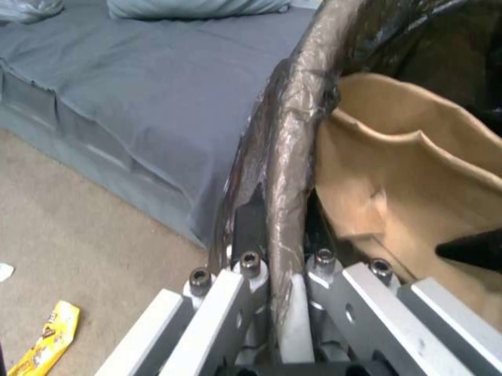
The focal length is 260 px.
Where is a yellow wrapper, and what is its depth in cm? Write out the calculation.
Location: (58, 332)
Edge pixels: (39, 339), (61, 355)
Apparent span = sqrt((61 - 39)^2 + (355 - 339)^2) = 27 px
True span ≈ 6.0 cm
Distance = focal length * true span / apparent span = 260 * 6.0 / 27 = 57.8 cm
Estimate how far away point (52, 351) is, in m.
0.542
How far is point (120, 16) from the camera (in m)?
0.931
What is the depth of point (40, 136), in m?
0.930
